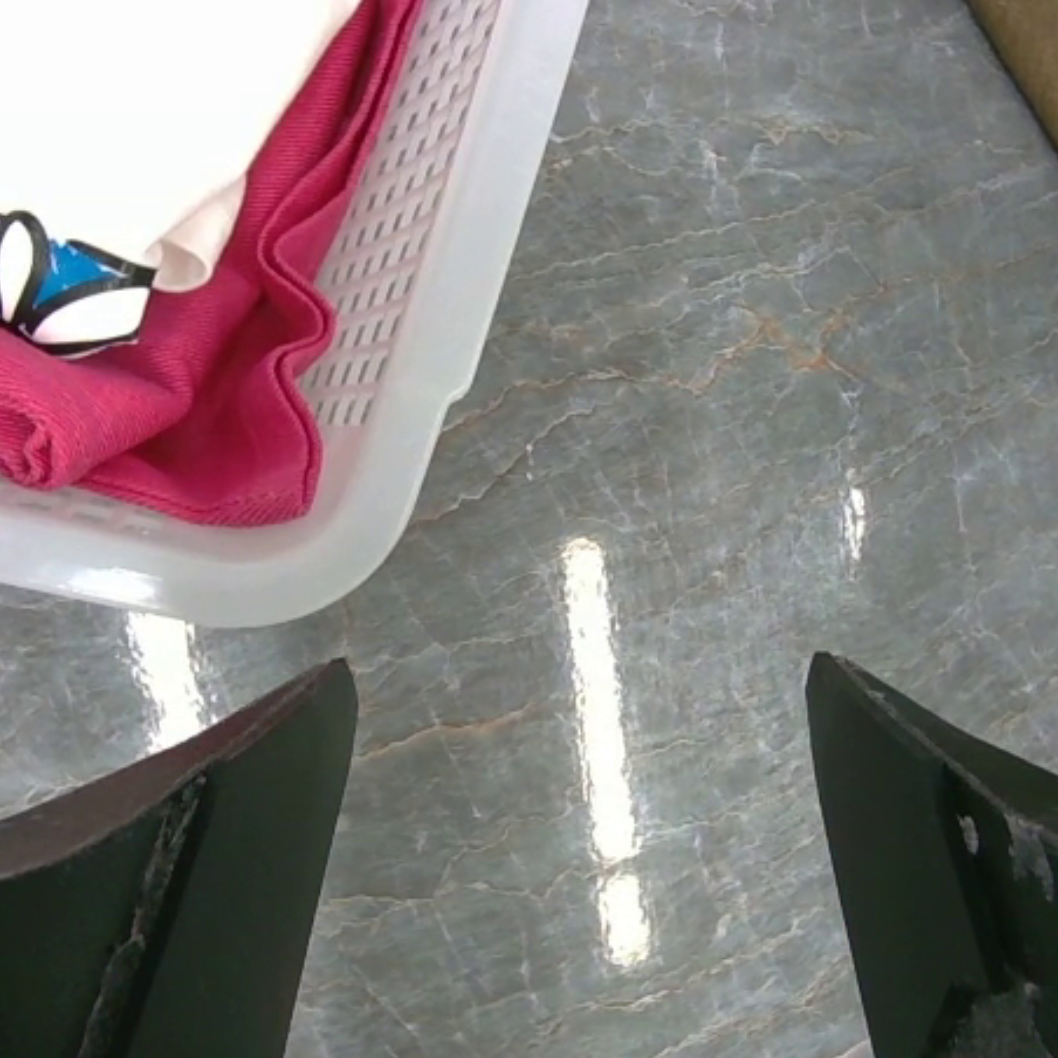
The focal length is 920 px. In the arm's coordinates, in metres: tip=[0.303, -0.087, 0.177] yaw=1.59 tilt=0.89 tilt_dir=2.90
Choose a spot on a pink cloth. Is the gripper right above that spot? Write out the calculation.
Pink cloth: pixel (188, 422)
Where the gripper would land: (439, 606)
Gap right in the picture ≈ -0.072 m
Gap up in the picture ≈ 0.054 m
Picture right, in the arm's axes = (cos(yaw), sin(yaw)) = (cos(1.59), sin(1.59)) = (-0.019, 1.000)
Picture up, in the arm's axes = (-sin(yaw), cos(yaw)) = (-1.000, -0.019)
Move = gap right × picture right + gap up × picture up = -0.072 × (-0.019, 1.000) + 0.054 × (-1.000, -0.019) = (-0.053, -0.073) m
Goal = tip + move = (0.303, -0.087) + (-0.053, -0.073) = (0.250, -0.160) m
Distance to move = √((-0.053)² + (-0.073)²) = 0.090 m
Lined up (within 0.02 m)? 0.090 ≥ 0.02, so no
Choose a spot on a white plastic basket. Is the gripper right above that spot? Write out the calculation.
White plastic basket: pixel (413, 275)
Where the gripper would land: (439, 606)
Gap right in the picture ≈ -0.017 m
Gap up in the picture ≈ 0.084 m
Picture right, in the arm's axes = (cos(yaw), sin(yaw)) = (cos(1.59), sin(1.59)) = (-0.019, 1.000)
Picture up, in the arm's axes = (-sin(yaw), cos(yaw)) = (-1.000, -0.019)
Move = gap right × picture right + gap up × picture up = -0.017 × (-0.019, 1.000) + 0.084 × (-1.000, -0.019) = (-0.084, -0.019) m
Goal = tip + move = (0.303, -0.087) + (-0.084, -0.019) = (0.219, -0.106) m
Distance to move = √((-0.084)² + (-0.019)²) = 0.086 m
Lined up (within 0.02 m)? 0.086 ≥ 0.02, so no
